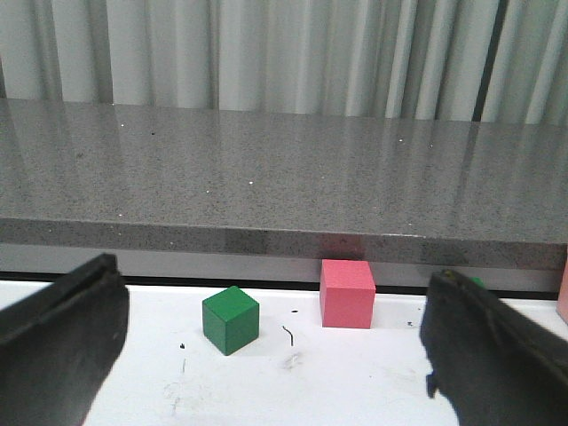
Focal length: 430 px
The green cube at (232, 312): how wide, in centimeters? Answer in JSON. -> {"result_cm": 7.4}
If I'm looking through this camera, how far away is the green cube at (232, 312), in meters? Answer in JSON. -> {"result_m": 0.480}
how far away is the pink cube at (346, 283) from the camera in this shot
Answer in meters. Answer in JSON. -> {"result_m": 0.519}
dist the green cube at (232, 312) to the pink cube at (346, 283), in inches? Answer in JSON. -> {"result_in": 5.5}
